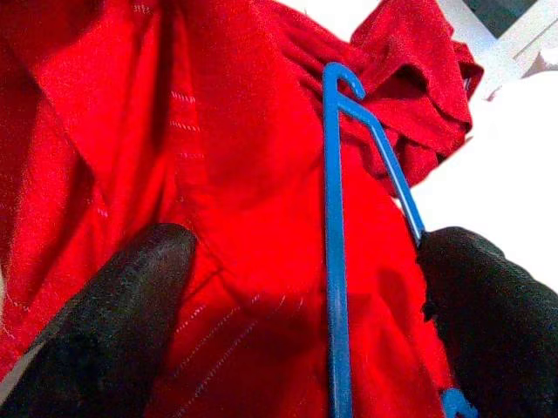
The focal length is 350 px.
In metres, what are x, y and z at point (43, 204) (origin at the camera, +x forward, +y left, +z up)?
(0.081, 0.054, 0.000)

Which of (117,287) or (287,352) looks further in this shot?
(287,352)

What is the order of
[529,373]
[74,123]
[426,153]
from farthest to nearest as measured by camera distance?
[426,153]
[74,123]
[529,373]

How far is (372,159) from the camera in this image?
168 millimetres

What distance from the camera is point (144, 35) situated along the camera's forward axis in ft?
0.297

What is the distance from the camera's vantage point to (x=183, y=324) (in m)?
0.091

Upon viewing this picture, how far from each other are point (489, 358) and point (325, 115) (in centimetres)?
9.5

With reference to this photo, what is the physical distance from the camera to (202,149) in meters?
0.102

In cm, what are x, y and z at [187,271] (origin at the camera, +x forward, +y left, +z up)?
(9.4, 2.4, -1.8)

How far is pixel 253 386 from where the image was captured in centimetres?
8.8

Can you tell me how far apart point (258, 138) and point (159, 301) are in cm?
5.3

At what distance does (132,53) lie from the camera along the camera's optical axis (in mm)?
90

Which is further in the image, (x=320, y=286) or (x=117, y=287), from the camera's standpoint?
(x=320, y=286)

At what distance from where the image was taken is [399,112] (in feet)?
0.695

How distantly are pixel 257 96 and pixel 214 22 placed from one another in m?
0.022

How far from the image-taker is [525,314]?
0.204 feet
